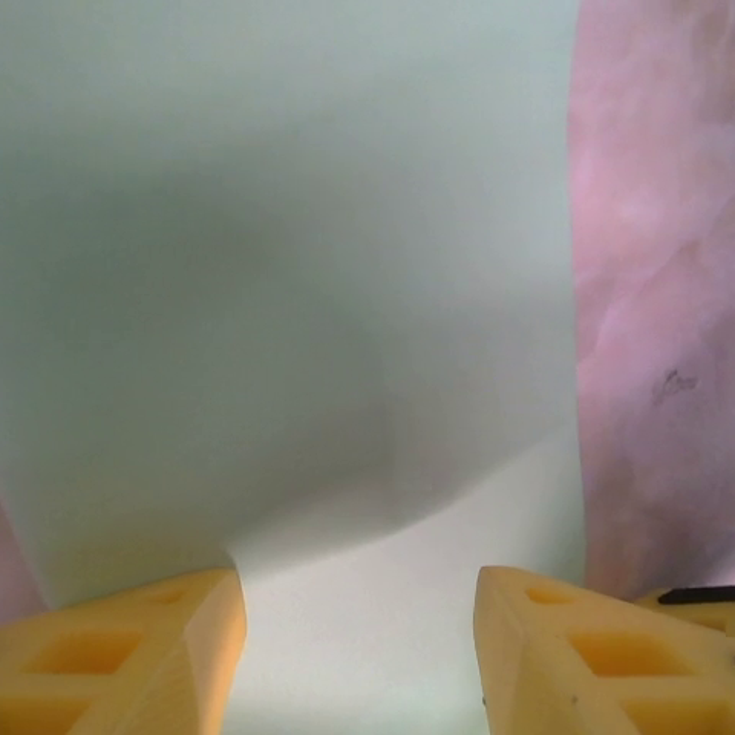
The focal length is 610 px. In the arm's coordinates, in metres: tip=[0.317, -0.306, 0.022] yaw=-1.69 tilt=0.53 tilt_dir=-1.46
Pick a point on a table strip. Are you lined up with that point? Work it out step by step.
Table strip: at (711, 307)
Spot straight below the gripper: (328, 563)
Offset right in the image ≈ 0.090 m
Offset up in the image ≈ 0.035 m
Image right, in the arm's axes = (cos(yaw), sin(yaw)) = (cos(-1.69), sin(-1.69)) = (-0.119, -0.993)
Image up, in the arm's axes = (-sin(yaw), cos(yaw)) = (0.993, -0.119)
Move = offset right × image right + offset up × image up = 0.090 × (-0.119, -0.993) + 0.035 × (0.993, -0.119) = (0.024, -0.094) m
Goal = tip + move = (0.317, -0.306) + (0.024, -0.094) = (0.341, -0.400) m
Distance to move = √(0.024² + (-0.094)²) = 0.097 m
Lined up (within 0.02 m)? 0.097 ≥ 0.02, so no
